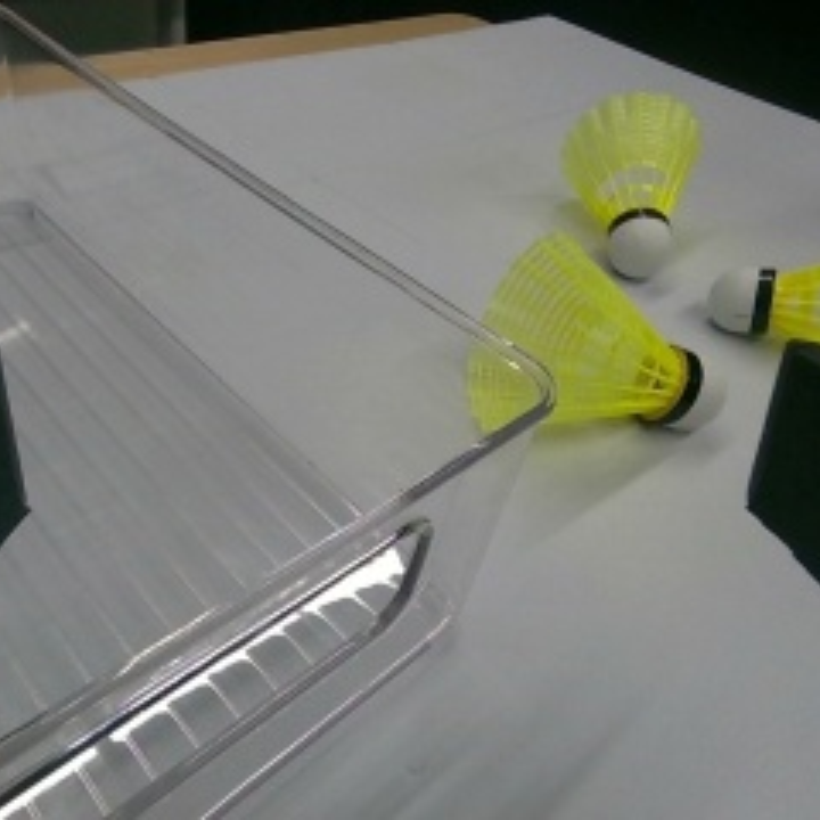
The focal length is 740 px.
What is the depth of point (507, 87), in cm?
51.9
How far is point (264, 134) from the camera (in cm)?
39.8
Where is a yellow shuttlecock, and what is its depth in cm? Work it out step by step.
Position in the image: (633, 145)
Edges: (563, 159), (677, 194)
Apparent size = sqrt((677 - 563)**2 + (194 - 159)**2) = 119 px
True size ~ 5.5 cm
Depth = focal length * true size / apparent size = 740 * 5.5 / 119 = 34.2 cm
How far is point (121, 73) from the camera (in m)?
0.454
